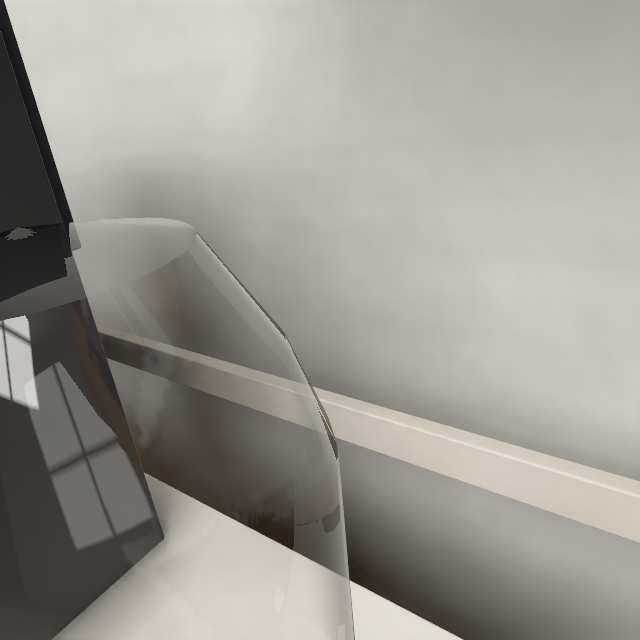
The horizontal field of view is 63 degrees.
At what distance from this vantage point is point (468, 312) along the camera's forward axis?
0.481m

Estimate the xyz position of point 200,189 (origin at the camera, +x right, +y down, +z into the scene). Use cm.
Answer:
(-14.4, -15.7, 62.1)

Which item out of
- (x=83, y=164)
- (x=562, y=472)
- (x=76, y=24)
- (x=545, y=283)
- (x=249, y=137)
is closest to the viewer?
(x=562, y=472)

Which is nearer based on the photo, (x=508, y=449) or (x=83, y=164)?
(x=508, y=449)

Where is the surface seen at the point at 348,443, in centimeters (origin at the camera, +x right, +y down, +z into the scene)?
(3.6, 15.6, 65.4)

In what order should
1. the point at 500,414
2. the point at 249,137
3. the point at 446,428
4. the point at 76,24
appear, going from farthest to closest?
1. the point at 76,24
2. the point at 249,137
3. the point at 500,414
4. the point at 446,428

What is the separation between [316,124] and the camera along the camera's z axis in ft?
1.617

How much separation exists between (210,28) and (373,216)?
9.92 inches

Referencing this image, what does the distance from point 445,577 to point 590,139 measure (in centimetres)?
53.6

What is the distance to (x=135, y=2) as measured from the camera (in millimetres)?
561

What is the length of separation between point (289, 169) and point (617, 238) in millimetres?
308

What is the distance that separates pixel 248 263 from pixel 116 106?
262 mm

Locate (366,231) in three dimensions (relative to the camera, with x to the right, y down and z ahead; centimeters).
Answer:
(4.6, -8.7, 50.9)

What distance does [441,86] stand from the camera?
16.25 inches

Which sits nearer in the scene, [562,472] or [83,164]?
[562,472]

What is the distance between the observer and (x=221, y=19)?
50.6 cm

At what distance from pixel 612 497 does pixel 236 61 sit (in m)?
0.495

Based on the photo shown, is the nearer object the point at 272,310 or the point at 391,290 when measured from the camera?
the point at 391,290

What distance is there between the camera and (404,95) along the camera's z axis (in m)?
0.433

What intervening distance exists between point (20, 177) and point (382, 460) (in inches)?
19.55

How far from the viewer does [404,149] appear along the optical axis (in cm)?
45.2

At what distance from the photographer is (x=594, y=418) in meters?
0.452

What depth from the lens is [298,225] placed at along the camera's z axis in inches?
21.90
